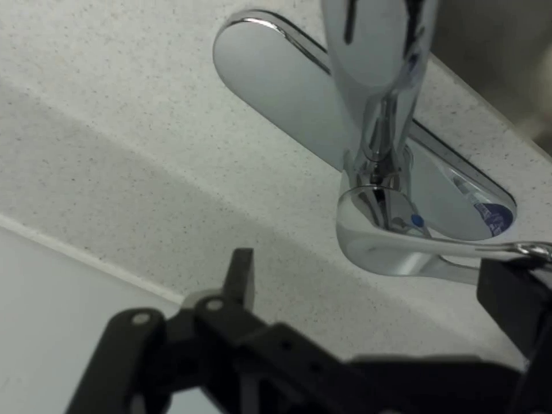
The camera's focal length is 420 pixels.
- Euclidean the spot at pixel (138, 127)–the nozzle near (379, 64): 25.6 centimeters
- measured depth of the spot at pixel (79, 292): 28.8 centimeters
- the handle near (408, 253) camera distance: 19.8 centimeters
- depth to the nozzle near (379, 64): 10.9 centimeters
